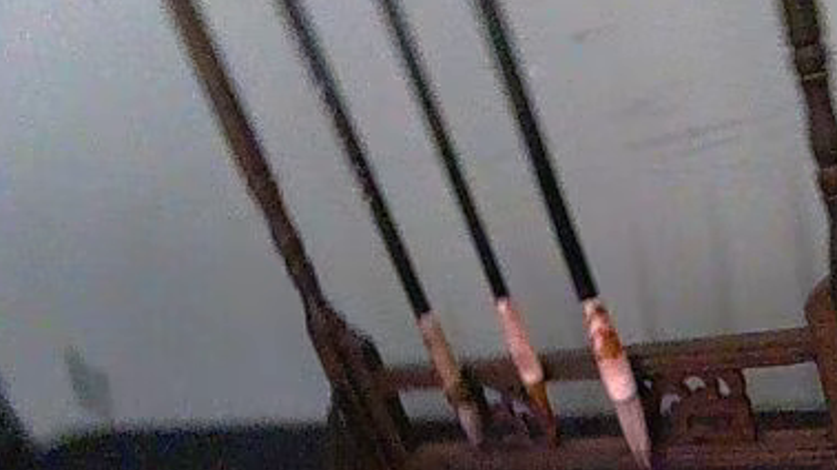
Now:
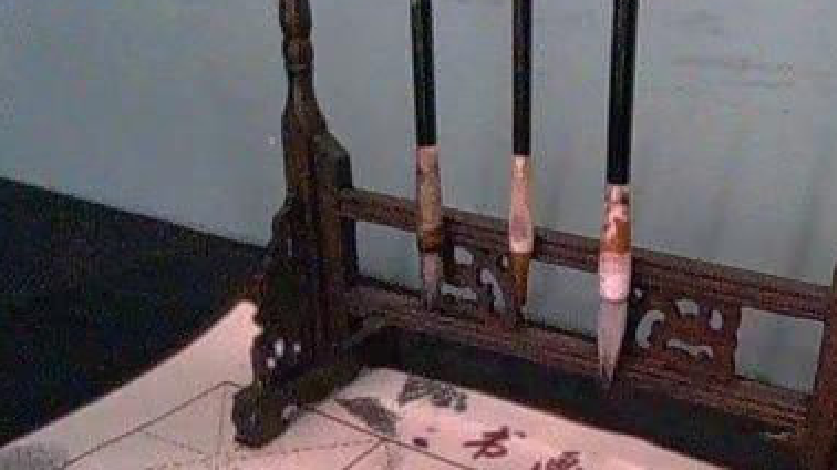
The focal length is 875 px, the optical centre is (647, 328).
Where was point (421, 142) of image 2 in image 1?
[419, 312]
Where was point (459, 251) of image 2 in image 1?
[488, 392]
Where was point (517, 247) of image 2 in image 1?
[528, 378]
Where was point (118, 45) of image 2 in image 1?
[183, 287]
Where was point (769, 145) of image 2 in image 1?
[742, 195]
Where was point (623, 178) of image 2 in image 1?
[591, 292]
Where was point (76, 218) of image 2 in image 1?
[196, 443]
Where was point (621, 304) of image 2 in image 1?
[632, 401]
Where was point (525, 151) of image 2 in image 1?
[504, 293]
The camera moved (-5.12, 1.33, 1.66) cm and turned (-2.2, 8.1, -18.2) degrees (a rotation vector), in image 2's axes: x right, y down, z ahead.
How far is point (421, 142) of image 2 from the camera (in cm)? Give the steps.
Match in image 1: (419, 312)
Lens distortion: small
With the camera's turn undone = (419, 312) rotated by (2.2, -8.1, 18.2) degrees = (305, 183)
Shift in x = 305 - 421 = -116 px
Pixels from centre = 305 - 647 = -342 px
Depth = (focal length * move right - pixels from centre * move ahead) / shift = (875 * (-5.12) - (-342) * 1.66) / (-116) = (-4480 - (-567.72)) / (-116) = -3912.28 / (-116) = 33.7 cm
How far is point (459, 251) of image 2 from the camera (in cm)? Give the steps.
Match in image 1: (488, 392)
Lens distortion: small
With the camera's turn undone = (488, 392) rotated by (2.2, -8.1, 18.2) degrees = (351, 286)
Shift in x = 351 - 459 = -108 px
Pixels from centre = 351 - 647 = -296 px
Depth = (focal length * move right - pixels from centre * move ahead) / shift = (875 * (-5.12) - (-296) * 1.66) / (-108) = (-4480 - (-491.36)) / (-108) = -3988.64 / (-108) = 36.9 cm
